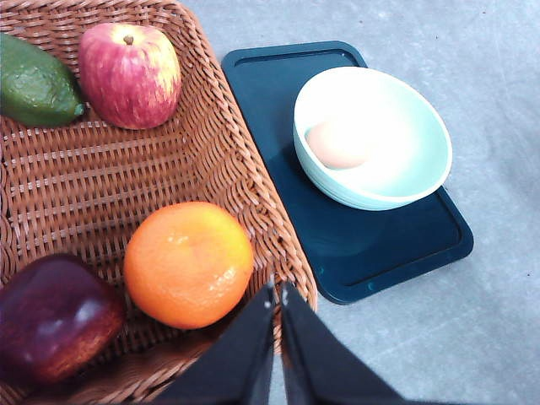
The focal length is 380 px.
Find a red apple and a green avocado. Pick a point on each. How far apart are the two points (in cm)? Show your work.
Red apple: pixel (129, 74), depth ~ 26.0 cm
Green avocado: pixel (34, 83), depth ~ 25.9 cm
Difference across the image ~ 6.4 cm
Depth difference = 26.0 - 25.9 = 0.1 cm
Total distance = sqrt(difference across the image**2 + depth difference**2) = sqrt(6.4**2 + 0.1**2) = 6.4 cm
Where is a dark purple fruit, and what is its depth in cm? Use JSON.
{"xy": [51, 317], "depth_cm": 18.6}
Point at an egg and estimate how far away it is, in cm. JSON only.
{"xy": [337, 145], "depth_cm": 33.0}
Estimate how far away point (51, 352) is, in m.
0.184
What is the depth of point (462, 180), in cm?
40.1
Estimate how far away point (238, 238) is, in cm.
23.1
